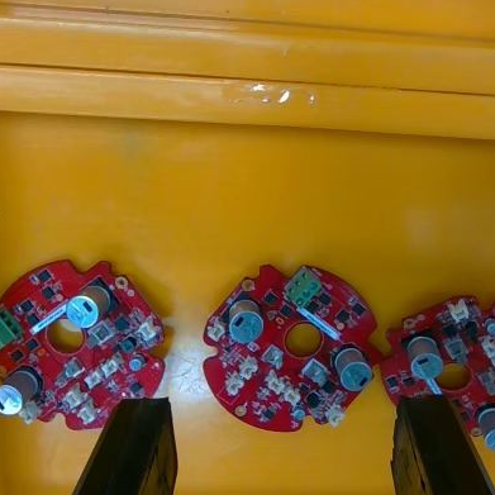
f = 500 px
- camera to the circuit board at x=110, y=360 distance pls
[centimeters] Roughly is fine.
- 25 centimeters
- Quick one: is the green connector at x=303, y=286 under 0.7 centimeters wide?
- no
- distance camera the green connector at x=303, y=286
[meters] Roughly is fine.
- 0.25 meters
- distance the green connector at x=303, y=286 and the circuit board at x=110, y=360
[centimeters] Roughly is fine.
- 10 centimeters
